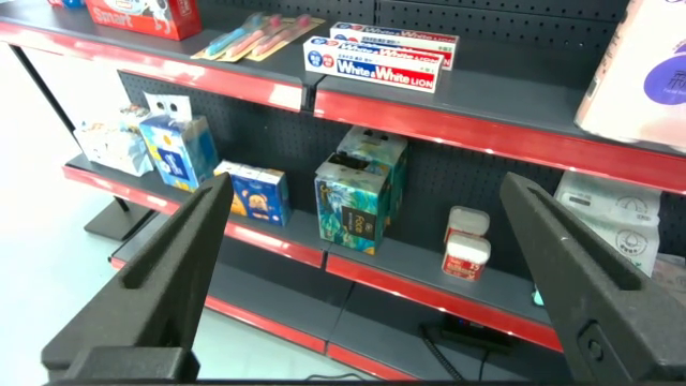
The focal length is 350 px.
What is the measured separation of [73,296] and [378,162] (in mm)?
1085

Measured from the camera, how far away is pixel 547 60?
577mm

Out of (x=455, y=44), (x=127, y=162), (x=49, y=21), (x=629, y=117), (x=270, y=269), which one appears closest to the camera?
(x=629, y=117)

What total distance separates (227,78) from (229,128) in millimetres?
422

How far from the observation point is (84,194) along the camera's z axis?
4.734 ft

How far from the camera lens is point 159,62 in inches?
23.27

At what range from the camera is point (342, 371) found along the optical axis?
988 millimetres

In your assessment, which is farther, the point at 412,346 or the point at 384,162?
the point at 412,346

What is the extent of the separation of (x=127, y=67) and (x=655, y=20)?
2.436ft

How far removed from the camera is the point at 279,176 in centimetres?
74.7

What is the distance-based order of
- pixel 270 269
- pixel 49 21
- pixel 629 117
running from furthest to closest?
pixel 270 269
pixel 49 21
pixel 629 117

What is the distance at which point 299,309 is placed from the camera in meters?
1.01

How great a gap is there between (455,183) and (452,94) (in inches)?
13.28

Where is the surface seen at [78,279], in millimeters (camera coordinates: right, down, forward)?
(-868, 265, 1164)

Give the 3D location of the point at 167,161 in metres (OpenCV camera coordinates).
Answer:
(-0.409, -0.090, 0.832)

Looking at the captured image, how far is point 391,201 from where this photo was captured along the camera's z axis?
75.9 cm

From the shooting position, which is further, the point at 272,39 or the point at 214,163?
the point at 214,163

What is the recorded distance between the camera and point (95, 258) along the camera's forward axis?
1.23m

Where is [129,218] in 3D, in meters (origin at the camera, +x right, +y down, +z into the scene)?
(-0.804, 0.072, 1.337)

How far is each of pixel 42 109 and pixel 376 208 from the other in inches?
77.15

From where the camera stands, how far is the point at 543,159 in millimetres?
440

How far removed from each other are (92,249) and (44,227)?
0.805 ft

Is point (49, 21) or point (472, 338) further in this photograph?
point (472, 338)
